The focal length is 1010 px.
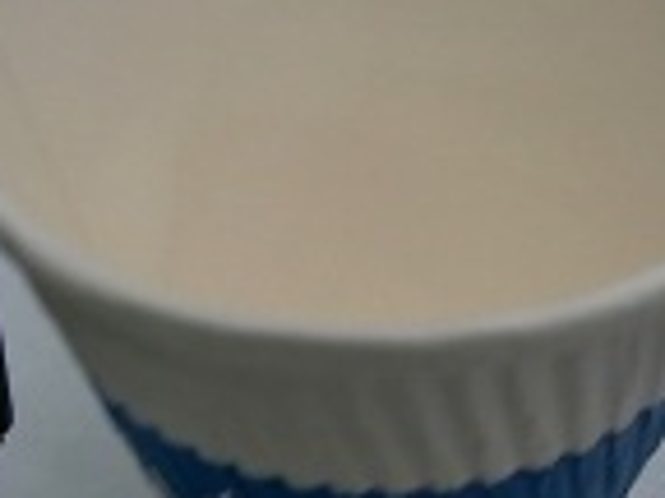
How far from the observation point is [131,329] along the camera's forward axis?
63mm

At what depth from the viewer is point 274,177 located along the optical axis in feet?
0.36

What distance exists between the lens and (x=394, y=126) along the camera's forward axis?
0.11 m

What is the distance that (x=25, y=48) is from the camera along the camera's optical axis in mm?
87

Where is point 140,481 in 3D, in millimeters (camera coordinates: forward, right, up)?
(159, -31, -37)

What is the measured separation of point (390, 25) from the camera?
10.8 cm

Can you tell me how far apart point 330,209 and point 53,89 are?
0.112ft

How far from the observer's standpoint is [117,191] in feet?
0.32

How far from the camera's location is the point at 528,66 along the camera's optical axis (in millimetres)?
106

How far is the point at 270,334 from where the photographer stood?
5.6 cm

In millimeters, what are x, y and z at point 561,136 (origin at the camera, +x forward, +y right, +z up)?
(105, 24, 12)

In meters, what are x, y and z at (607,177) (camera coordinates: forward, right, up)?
(0.103, 0.028, 0.007)

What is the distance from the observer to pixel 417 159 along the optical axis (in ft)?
0.36

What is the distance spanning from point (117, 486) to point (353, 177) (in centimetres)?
7.5
